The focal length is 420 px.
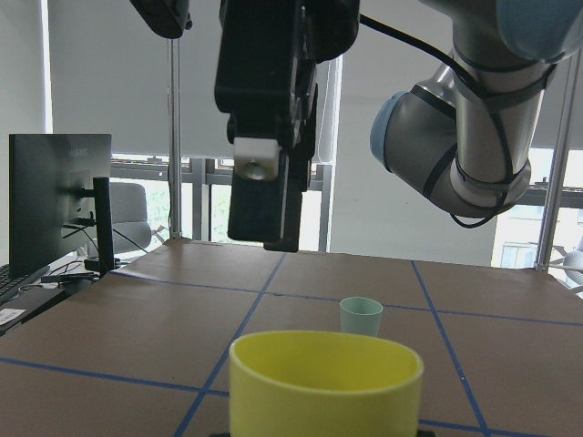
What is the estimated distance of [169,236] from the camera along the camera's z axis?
1.415 meters

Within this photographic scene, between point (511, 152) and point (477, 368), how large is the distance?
492 mm

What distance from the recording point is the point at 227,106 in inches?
6.57

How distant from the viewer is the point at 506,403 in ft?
2.090

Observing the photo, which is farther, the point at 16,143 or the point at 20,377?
the point at 16,143

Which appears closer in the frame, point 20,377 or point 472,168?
point 472,168

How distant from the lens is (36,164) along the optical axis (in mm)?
932

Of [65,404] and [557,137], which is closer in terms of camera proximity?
[65,404]

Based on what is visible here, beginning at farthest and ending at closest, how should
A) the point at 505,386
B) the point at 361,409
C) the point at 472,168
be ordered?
1. the point at 505,386
2. the point at 472,168
3. the point at 361,409

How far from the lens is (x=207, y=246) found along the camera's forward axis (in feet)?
4.479

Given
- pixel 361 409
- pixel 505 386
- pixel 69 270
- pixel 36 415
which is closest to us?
pixel 361 409

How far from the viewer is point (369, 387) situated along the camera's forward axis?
17.6cm

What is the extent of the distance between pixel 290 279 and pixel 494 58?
2.856 feet

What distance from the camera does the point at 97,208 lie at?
1145mm

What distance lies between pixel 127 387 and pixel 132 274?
48.8 cm

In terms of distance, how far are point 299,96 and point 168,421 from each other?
0.508m

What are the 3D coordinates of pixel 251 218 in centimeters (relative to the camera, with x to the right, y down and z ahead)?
(-1.7, -0.1, 18.6)

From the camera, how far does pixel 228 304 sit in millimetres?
935

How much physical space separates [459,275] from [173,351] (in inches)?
33.58

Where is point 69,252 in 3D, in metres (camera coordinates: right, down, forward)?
(-0.586, 0.086, 1.116)

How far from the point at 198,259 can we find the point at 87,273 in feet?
0.960

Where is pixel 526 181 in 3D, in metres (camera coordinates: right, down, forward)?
(0.232, -0.038, 0.416)

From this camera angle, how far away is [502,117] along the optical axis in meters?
0.345
